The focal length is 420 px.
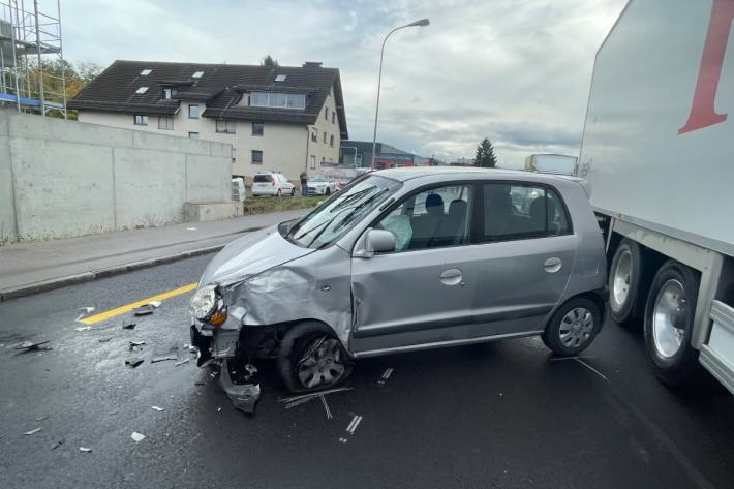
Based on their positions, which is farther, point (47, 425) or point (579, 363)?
point (579, 363)

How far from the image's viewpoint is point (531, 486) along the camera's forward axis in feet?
8.43

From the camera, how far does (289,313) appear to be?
10.4 ft

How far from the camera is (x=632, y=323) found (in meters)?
5.41

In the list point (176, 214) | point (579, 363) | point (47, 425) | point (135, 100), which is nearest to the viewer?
point (47, 425)

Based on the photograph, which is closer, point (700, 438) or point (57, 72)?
point (700, 438)

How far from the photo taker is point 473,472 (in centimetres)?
266

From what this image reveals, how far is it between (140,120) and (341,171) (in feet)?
69.2

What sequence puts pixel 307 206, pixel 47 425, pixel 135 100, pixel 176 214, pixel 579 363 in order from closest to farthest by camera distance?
1. pixel 47 425
2. pixel 579 363
3. pixel 176 214
4. pixel 307 206
5. pixel 135 100

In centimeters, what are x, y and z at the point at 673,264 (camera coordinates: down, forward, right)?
(18, 389, 286)

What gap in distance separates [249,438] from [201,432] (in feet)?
1.15

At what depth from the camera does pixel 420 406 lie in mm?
3365

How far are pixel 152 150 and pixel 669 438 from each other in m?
12.6

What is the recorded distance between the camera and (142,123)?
39969 millimetres

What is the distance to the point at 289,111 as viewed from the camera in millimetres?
37406

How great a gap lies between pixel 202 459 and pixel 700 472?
3.25m

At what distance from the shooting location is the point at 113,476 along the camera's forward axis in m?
2.48

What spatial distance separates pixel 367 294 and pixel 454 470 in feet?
4.48

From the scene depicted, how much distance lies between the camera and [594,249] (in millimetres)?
4141

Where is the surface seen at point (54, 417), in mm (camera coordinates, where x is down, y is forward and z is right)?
(1238, 2996, -2243)

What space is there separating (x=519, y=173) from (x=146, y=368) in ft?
13.0

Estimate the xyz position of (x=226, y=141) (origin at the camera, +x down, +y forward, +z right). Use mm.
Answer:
(-9249, 37375, -12532)
